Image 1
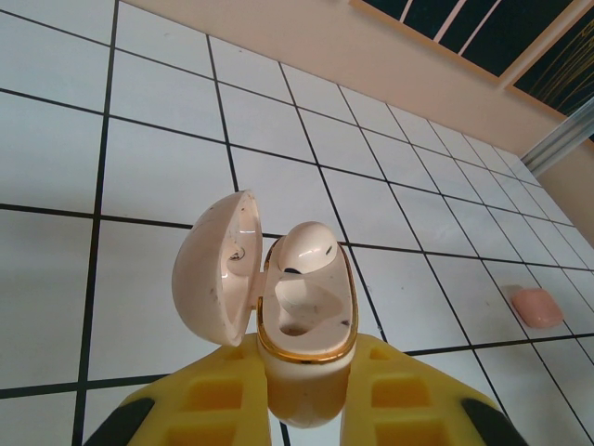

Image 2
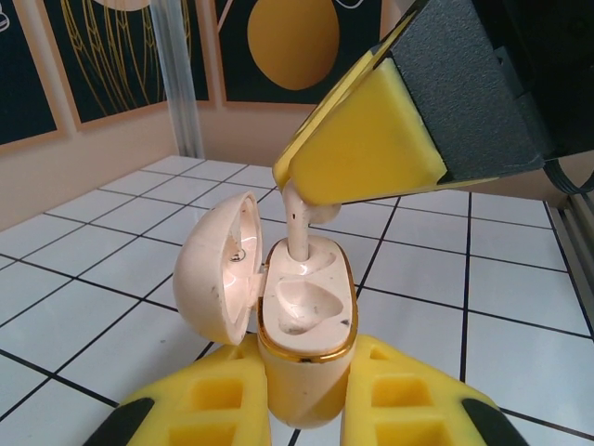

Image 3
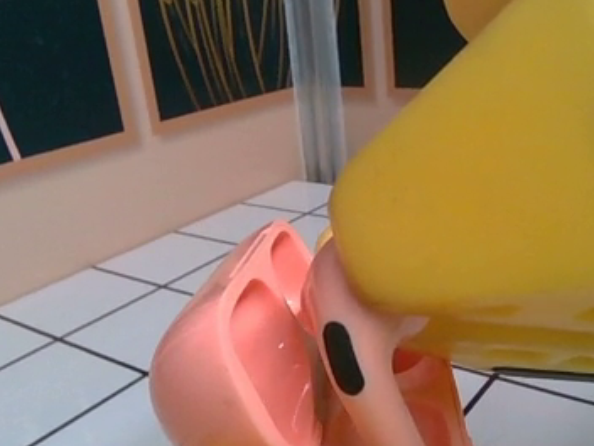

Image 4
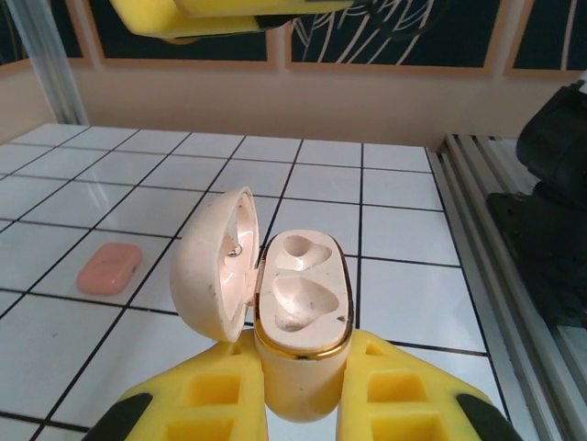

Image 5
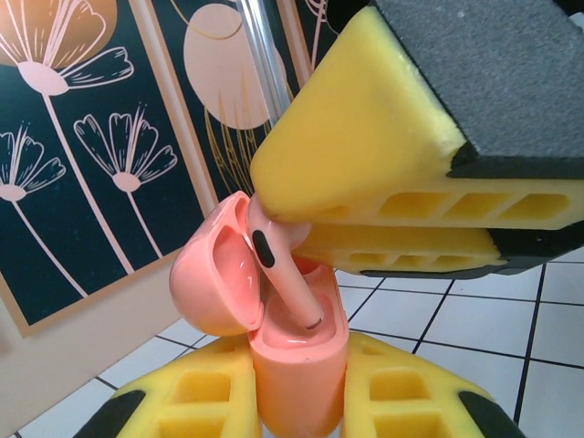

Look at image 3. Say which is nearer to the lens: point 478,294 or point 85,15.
point 478,294

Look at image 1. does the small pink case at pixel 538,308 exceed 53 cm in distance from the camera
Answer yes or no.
No.

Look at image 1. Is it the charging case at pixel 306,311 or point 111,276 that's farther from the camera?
point 111,276

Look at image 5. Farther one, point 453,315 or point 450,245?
point 453,315

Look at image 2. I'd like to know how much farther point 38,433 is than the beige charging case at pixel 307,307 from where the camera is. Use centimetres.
16.3

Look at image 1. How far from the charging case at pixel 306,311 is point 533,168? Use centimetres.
90.8

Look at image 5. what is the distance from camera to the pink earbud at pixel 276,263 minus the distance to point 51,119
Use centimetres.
-41.8

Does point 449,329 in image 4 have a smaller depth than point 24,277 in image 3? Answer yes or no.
Yes.

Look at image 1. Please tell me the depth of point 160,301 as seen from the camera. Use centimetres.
21.2

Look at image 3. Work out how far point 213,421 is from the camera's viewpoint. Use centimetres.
6.6

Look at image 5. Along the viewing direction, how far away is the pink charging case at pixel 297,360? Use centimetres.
6.7

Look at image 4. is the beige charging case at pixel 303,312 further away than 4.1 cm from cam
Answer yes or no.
Yes.

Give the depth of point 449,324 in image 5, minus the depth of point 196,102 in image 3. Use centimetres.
-31.1

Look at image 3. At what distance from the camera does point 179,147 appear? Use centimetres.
70.7

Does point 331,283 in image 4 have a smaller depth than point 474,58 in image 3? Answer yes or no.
No.

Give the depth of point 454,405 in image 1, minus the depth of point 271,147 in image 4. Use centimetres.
-53.0

